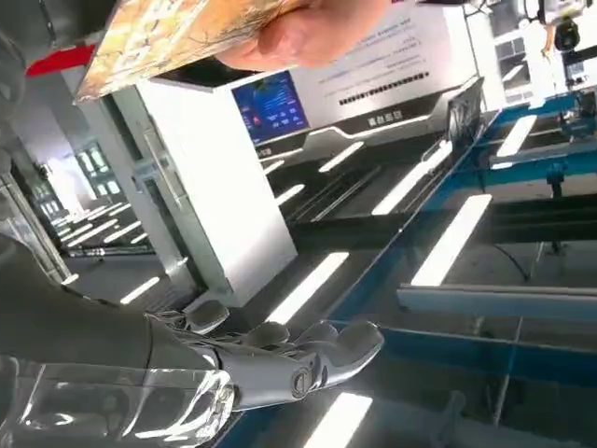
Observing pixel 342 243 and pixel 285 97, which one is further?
pixel 285 97

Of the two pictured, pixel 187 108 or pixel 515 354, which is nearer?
pixel 515 354

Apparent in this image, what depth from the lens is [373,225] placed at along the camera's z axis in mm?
3751

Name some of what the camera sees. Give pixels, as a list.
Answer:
- card (171,32)

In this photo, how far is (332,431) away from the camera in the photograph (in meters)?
1.877

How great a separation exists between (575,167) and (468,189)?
2.910 ft

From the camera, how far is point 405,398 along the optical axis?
2.155 m

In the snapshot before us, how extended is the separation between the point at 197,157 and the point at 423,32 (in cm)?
414.8

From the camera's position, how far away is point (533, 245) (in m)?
3.152

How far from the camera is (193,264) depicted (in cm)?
376.0

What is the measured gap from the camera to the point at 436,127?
559.7cm

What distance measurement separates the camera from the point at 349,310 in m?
2.697

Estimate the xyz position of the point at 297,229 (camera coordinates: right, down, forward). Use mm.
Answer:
(-21, 56, 4312)

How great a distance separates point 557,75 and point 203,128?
4.346 metres

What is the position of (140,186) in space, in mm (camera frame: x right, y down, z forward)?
(-1469, -350, 3672)

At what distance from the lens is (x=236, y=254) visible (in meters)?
3.544

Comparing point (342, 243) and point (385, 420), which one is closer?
point (385, 420)

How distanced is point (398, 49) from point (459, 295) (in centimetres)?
462.0
